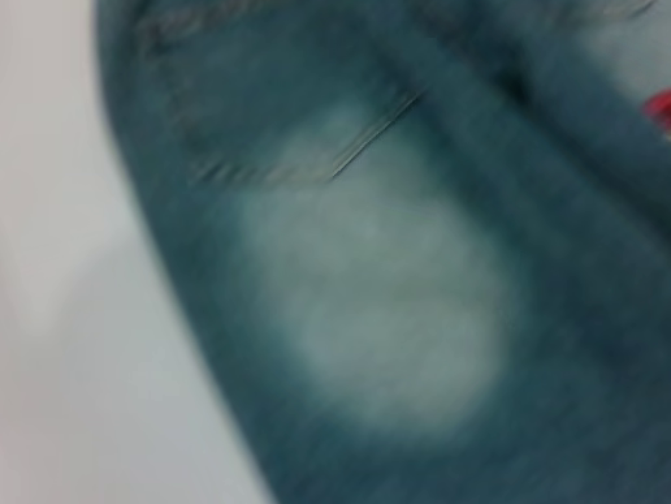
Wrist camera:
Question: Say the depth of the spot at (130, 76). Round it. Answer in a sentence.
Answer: The camera sees the spot at (130, 76) at a depth of 0.41 m.

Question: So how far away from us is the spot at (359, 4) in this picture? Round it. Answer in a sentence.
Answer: The spot at (359, 4) lies at roughly 0.39 m from the camera.

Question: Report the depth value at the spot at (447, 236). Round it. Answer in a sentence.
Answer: The camera is separated from the spot at (447, 236) by 0.32 m.

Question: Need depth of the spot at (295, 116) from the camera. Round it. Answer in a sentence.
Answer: The distance from the camera to the spot at (295, 116) comes out to 0.37 m.

